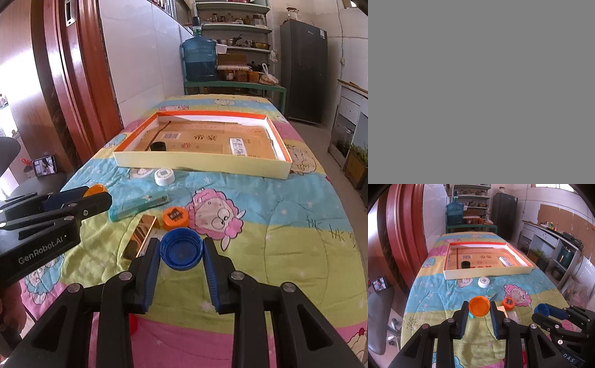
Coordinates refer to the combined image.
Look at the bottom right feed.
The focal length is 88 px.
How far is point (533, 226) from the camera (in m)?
1.081
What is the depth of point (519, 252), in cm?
45.6
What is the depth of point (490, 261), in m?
0.320
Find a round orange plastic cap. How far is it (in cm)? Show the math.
Location: (479, 306)
Opposite edges: (479, 295), (479, 317)
Size in pixels = 317 - 295 = 22 px
Physical size: about 3.1 cm
Distance from the camera = focal length * physical size / size in pixels = 88 * 3.1 / 22 = 12.4 cm
